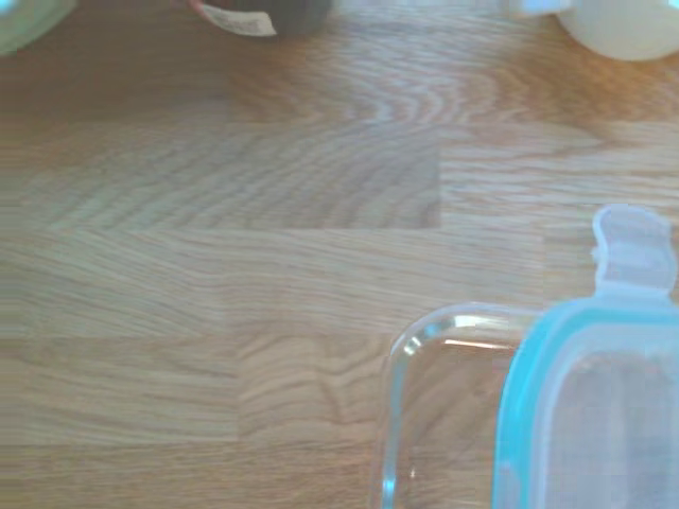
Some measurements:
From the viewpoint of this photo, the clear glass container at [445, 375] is 31.0 cm away.
